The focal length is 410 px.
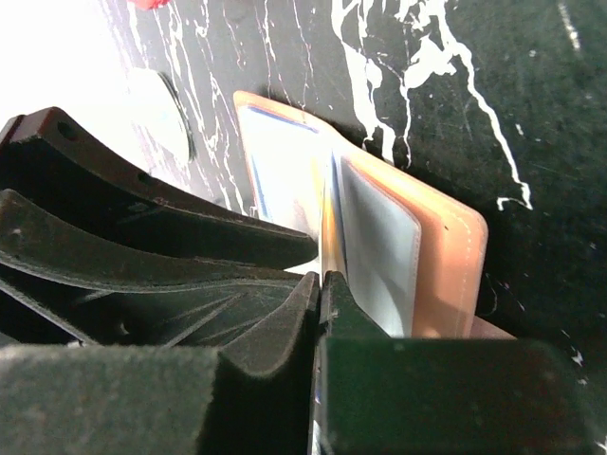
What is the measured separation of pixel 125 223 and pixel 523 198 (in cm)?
14.9

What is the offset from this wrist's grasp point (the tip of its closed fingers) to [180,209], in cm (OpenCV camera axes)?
(-5.7, -2.6, 2.6)

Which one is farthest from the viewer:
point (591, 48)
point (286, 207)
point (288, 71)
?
point (286, 207)

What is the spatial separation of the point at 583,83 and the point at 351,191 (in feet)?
0.29

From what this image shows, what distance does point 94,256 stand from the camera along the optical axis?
5.41 inches

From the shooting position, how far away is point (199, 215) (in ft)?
0.58

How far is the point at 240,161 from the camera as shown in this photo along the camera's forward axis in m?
0.27

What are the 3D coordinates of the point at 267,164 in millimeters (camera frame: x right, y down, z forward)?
(-17, -31, 207)

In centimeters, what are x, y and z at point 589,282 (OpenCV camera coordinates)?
(6.8, 1.3, 9.2)

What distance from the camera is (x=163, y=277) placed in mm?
148

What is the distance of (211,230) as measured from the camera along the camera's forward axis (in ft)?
0.60

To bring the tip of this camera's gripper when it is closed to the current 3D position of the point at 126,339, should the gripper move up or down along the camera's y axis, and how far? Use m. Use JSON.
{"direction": "down", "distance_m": 0.023}

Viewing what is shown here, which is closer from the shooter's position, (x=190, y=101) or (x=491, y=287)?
(x=491, y=287)

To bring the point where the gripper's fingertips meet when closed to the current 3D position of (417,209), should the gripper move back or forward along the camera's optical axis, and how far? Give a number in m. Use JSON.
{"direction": "back", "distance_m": 0.030}

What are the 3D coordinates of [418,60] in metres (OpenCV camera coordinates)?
(0.032, -0.047, 0.112)

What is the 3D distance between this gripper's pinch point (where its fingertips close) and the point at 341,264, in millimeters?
33

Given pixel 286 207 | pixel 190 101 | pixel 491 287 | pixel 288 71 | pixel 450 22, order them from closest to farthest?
pixel 450 22, pixel 491 287, pixel 288 71, pixel 286 207, pixel 190 101

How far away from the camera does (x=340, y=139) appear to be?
15.2 cm

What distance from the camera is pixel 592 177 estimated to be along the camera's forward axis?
0.270 ft

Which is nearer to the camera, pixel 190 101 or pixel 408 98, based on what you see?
pixel 408 98

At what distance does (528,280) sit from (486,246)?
0.01 metres

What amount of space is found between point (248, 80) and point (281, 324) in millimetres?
157

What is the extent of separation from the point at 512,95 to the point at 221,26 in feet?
0.56

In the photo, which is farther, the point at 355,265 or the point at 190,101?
the point at 190,101

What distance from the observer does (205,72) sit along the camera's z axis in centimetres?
26.6

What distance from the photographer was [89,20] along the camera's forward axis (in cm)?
57.4

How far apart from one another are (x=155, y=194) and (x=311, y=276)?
7.8 cm
